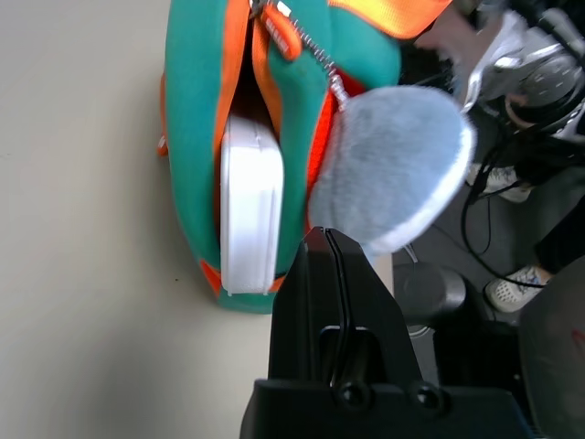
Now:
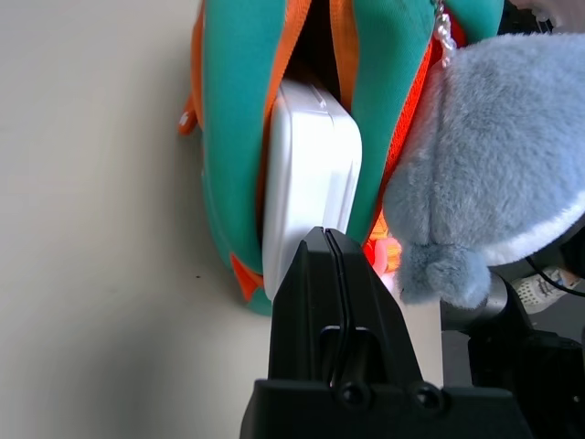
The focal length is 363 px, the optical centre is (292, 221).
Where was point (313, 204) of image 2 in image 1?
[253, 214]
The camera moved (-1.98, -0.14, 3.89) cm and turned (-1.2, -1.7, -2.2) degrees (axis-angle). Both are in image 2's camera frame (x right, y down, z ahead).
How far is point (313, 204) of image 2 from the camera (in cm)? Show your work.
In image 1: (253, 214)
Lens distortion: small
With the camera's turn undone = (253, 214) rotated by (1.2, 1.7, 2.2) degrees = (264, 205)
Parallax in x = 264 − 313 = -49 px
Pixels from centre = 264 − 292 = -28 px
Depth = (focal length × move right − pixels from centre × move ahead) ÷ parallax = (363 × (-1.98) − (-28) × 3.89) ÷ (-49) = (-718.74 − (-108.92)) ÷ (-49) = -609.82 ÷ (-49) = 12.4 cm
